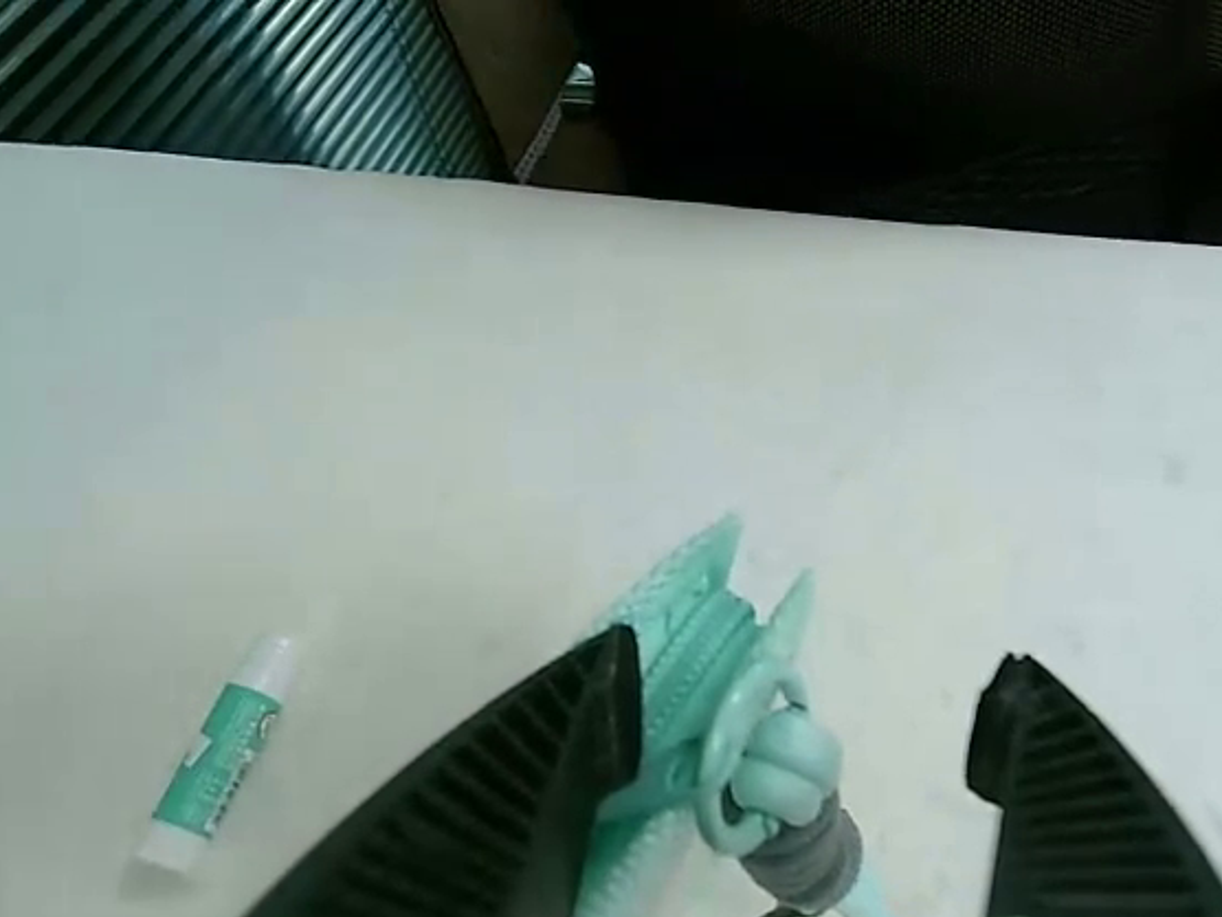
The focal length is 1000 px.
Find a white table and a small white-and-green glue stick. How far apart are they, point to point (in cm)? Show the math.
White table: pixel (304, 330), depth ≈ 36.2 cm
Small white-and-green glue stick: pixel (216, 748), depth ≈ 30.2 cm
Difference across the image ≈ 13.7 cm
Depth difference = 36.2 - 30.2 = 6.0 cm
Straight-line distance = √(difference across the image² + depth difference²) = √(13.7² + 6.0²) = 15.0 cm
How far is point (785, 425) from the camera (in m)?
0.320
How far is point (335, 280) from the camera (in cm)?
36.8
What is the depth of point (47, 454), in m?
0.359
